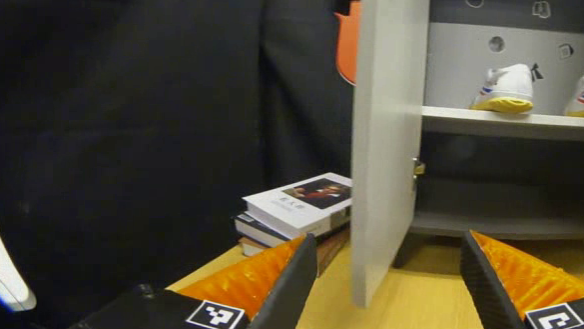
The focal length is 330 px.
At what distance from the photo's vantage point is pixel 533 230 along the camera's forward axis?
0.37 metres

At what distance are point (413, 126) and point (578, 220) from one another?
0.35 m

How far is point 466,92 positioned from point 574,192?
13.95 inches

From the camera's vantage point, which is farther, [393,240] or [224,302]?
[393,240]

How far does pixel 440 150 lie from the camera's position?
25.33 inches

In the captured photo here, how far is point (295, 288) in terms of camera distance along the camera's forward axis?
129 mm

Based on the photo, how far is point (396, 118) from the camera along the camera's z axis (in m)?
0.29

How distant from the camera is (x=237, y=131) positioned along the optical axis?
0.97 metres

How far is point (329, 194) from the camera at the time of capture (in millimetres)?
684

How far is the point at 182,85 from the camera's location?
79.9 cm

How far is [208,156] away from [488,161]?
2.439 feet

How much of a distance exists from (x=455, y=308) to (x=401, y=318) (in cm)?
8.4

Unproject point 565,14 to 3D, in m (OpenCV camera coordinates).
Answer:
(0.568, -0.350, 0.409)

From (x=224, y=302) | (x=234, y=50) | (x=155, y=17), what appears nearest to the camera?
(x=224, y=302)

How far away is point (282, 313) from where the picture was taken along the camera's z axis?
0.11 meters

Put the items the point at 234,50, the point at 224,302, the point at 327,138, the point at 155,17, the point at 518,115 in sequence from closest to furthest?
the point at 224,302, the point at 518,115, the point at 155,17, the point at 234,50, the point at 327,138

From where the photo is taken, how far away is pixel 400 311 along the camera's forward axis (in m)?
0.41

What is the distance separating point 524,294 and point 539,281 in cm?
1.0

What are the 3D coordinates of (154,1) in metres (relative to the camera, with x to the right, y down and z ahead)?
(-0.394, -0.417, 0.659)

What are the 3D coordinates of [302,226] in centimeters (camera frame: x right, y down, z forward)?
(1.4, 12.4, 55.4)

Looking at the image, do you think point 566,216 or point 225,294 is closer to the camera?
point 225,294

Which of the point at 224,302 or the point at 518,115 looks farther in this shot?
the point at 518,115

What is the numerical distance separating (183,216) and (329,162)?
50.8cm
